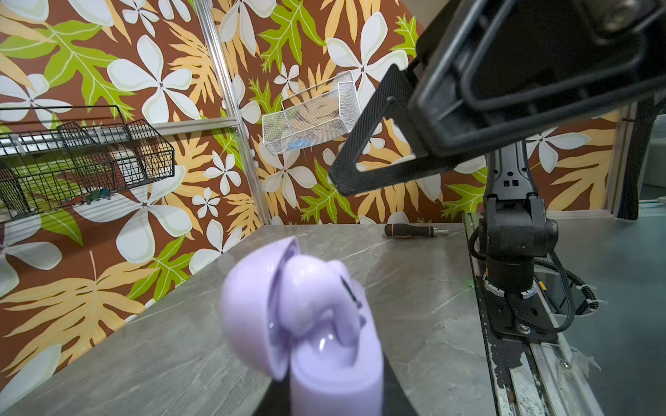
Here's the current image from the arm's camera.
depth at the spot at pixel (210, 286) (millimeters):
605
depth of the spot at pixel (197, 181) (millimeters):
741
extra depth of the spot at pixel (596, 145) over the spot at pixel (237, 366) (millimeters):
130
